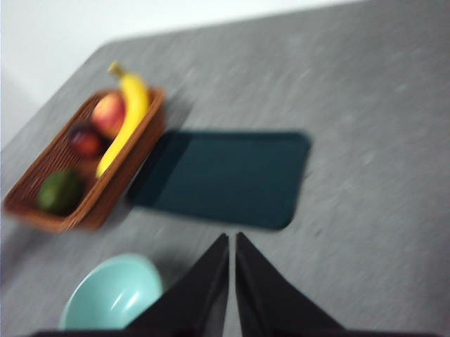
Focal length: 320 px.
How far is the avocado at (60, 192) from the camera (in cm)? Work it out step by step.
Actual size ≈ 7.8 cm
Endpoints: (51, 212), (72, 169)
Apparent size = sqrt((72 - 51)^2 + (212 - 169)^2) = 48 px
Depth = focal length * actual size / apparent size = 320 * 7.8 / 48 = 52.0 cm
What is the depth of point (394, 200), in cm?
35.0
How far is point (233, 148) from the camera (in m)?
0.485
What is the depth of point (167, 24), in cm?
83.2
